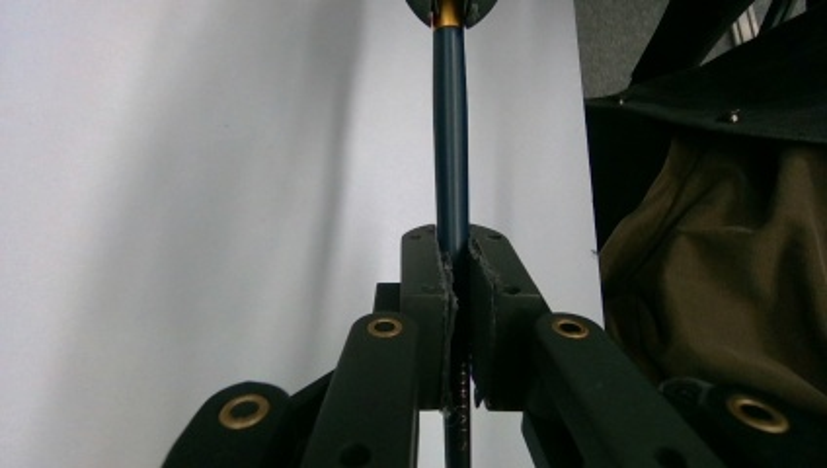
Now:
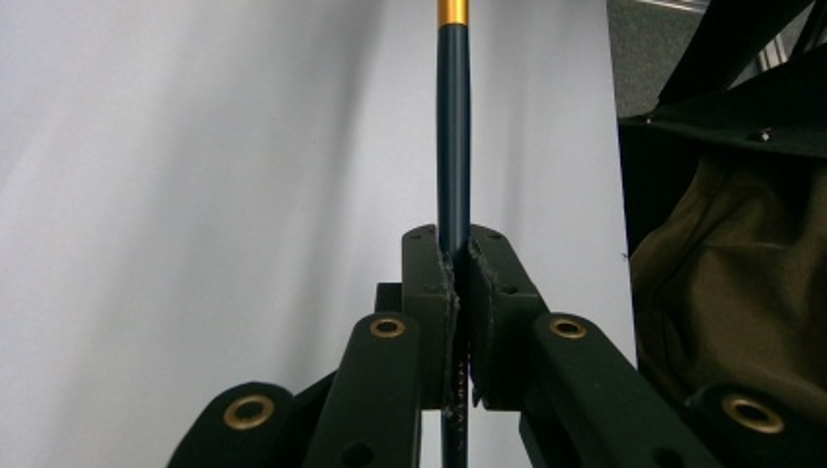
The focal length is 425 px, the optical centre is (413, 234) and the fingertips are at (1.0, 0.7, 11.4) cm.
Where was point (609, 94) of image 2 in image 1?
[576, 83]
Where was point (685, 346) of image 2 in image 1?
[659, 331]
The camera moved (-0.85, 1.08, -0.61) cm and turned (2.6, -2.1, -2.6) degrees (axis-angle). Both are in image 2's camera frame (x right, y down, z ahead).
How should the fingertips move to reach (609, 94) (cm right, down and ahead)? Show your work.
In image 1: (576, 83)
Lens distortion: small
Without the rotation = (576, 83) rotated by (-2.6, 2.1, 2.6) degrees = (598, 110)
Shift in y = 110 - 94 = 16 px
Pixels from centre = 110 - 234 = -124 px
Depth = (focal length * move down - pixels from centre * move ahead) / shift = (425 * 1.08 - (-124) * (-0.61)) / 16 = (459 - 75.64) / 16 = 383.36 / 16 = 24.0 cm
Right of the camera = (x - centre x) * depth / focal length = (609 - 413) * 24.0 / 425 = 11.1 cm
Down from the camera = (y - centre y) * depth / focal length = (94 - 234) * 24.0 / 425 = -7.9 cm
Offset = (right, down, depth) - fingertips = (11.1, -7.9, 24.0) - (1.0, 0.7, 11.4) = (10.1, -8.6, 12.6) cm
Would the fingertips close on that exact spot? no
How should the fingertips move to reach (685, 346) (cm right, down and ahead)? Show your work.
In image 1: (659, 331)
Lens distortion: small
Without the rotation = (659, 331) rotated by (-2.6, 2.1, 2.6) degrees = (678, 366)
Shift in y = 366 - 346 = 20 px
Pixels from centre = 366 - 234 = 132 px
Depth = (focal length * move down - pixels from centre * move ahead) / shift = (425 * 1.08 - 132 * (-0.61)) / 20 = (459 - (-80.52)) / 20 = 539.52 / 20 = 27.0 cm
Right of the camera ~ 17.5 cm
Down from the camera ~ 7.2 cm
Offset = (right, down, depth) - fingertips = (17.5, 7.2, 27.0) - (1.0, 0.7, 11.4) = (16.5, 6.5, 15.6) cm
Would the fingertips close on that exact spot? no
